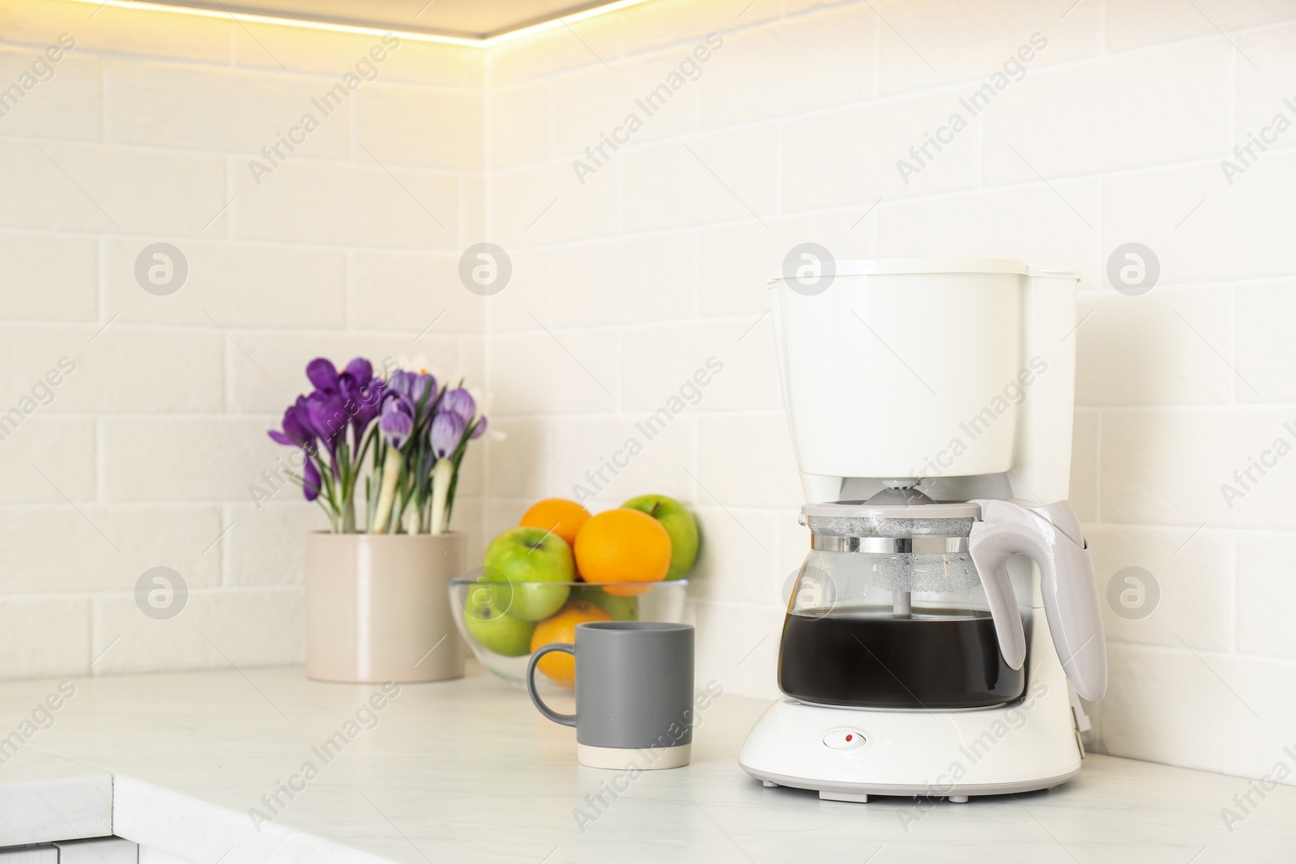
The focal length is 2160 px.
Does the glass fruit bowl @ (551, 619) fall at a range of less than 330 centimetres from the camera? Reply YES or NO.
YES
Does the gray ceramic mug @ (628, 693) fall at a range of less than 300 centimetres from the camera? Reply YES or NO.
YES
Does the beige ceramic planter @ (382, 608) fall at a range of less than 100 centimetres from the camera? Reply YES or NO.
NO
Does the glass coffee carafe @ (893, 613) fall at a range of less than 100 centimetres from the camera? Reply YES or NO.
NO
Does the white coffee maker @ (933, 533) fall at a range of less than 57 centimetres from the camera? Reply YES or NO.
NO
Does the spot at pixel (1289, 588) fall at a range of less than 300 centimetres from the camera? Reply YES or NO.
YES
